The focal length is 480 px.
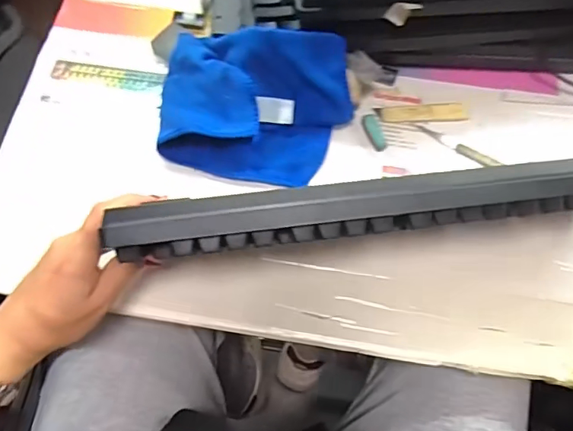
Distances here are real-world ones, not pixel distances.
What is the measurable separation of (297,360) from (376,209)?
1.845 feet

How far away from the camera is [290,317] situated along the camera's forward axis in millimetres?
438

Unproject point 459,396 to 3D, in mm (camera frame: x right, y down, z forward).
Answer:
(168, 175, 467)

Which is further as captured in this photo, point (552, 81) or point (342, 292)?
point (552, 81)

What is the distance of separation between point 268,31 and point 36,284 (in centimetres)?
29.7

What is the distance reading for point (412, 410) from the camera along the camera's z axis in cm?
46.5

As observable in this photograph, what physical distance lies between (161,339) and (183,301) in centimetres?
6.6

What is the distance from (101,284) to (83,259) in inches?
1.04

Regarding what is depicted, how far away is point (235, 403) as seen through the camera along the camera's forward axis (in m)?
0.778

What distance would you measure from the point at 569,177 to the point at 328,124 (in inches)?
9.25

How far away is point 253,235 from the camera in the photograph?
0.341 metres

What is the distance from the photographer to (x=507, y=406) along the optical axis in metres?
0.469

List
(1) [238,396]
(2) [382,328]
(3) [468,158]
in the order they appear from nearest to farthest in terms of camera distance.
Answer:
(2) [382,328] < (3) [468,158] < (1) [238,396]

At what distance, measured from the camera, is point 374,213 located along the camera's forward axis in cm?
33.7

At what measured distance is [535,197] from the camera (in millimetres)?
349

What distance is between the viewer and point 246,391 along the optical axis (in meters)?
0.811

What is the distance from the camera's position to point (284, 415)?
1.083m

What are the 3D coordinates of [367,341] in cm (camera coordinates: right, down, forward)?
(7.4, 11.5, 43.9)

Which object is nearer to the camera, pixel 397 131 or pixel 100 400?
pixel 100 400

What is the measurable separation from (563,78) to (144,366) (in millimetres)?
535

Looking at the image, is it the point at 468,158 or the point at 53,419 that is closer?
the point at 53,419

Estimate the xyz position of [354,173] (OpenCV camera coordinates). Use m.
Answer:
(0.070, -0.043, 0.491)

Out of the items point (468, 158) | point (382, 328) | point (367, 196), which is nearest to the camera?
point (367, 196)
